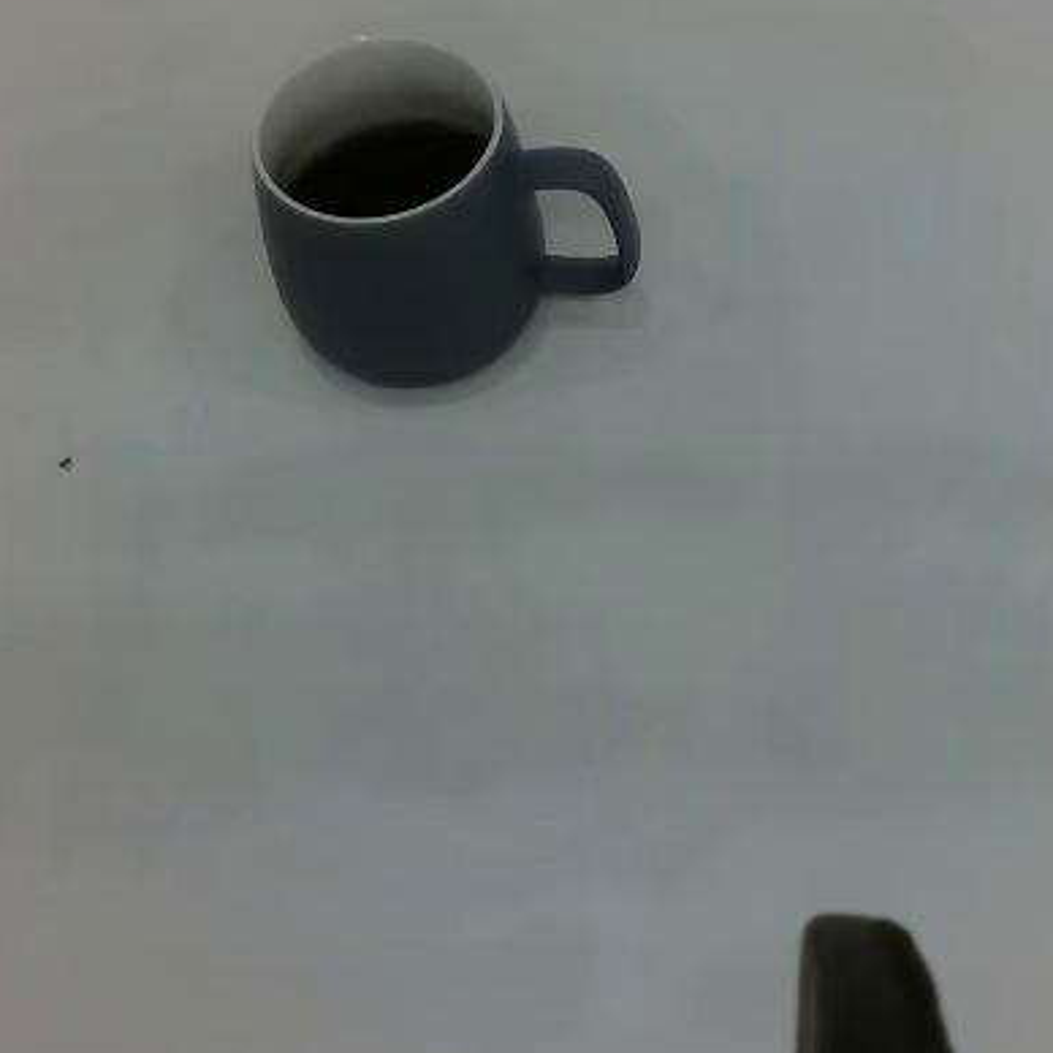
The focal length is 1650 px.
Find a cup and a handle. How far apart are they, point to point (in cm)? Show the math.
Cup: pixel (408, 294), depth ≈ 54.7 cm
Handle: pixel (552, 169), depth ≈ 55.8 cm
Difference in the image plane ≈ 6.5 cm
Depth difference = 55.8 - 54.7 = 1.1 cm
Total distance = sqrt(difference in the image plane^2 + depth difference^2) = sqrt(6.5^2 + 1.1^2) = 6.6 cm
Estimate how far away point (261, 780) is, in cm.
51.2
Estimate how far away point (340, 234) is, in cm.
52.7
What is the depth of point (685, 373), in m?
0.575
